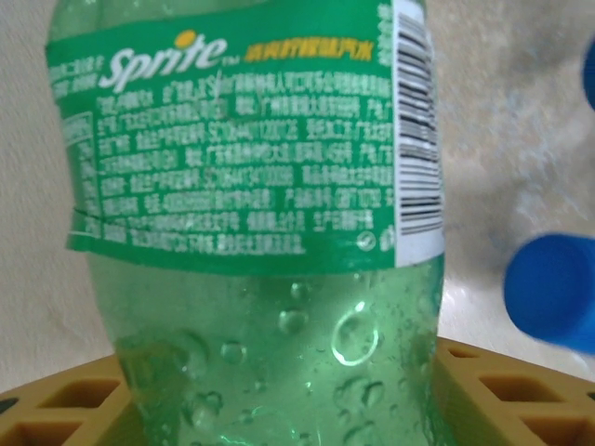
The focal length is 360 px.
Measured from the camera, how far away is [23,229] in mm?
94

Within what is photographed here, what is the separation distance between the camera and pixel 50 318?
3.92 inches

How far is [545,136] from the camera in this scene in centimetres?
11.0

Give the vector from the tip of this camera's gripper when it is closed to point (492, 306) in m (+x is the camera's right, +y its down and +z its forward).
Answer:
(0.065, -0.006, 0.026)

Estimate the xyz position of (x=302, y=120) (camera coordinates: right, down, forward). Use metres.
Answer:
(0.001, -0.014, 0.050)

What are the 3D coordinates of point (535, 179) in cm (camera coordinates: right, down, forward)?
(7.6, -1.3, 11.2)

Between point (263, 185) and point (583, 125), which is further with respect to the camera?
point (583, 125)

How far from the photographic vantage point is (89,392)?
7.2cm

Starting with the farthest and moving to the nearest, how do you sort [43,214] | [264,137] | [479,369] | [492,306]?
[492,306]
[43,214]
[479,369]
[264,137]

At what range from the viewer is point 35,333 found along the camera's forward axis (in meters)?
0.100

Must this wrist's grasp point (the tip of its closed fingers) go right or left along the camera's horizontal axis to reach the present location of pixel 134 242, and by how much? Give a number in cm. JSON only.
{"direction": "left", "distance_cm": 2.5}

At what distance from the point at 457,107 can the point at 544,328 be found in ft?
0.209

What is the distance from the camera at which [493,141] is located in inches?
4.25

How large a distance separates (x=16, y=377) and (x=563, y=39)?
18.5 centimetres

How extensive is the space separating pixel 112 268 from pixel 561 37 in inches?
5.19

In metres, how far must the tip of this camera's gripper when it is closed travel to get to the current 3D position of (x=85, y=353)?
0.061

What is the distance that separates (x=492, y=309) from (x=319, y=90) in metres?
0.106

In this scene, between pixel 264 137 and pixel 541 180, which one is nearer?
pixel 264 137

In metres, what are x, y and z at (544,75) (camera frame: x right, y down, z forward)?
(0.074, -0.043, 0.106)

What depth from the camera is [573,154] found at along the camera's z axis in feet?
0.368

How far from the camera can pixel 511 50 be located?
0.338 ft

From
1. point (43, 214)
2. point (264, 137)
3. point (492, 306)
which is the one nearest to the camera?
point (264, 137)

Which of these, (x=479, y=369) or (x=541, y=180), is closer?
(x=479, y=369)

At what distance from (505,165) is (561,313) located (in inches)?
1.78

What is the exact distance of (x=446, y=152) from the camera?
10.7 cm

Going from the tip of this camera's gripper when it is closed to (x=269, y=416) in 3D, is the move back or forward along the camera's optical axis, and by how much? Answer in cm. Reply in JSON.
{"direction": "back", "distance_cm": 4.1}

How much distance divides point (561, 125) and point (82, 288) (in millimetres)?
149
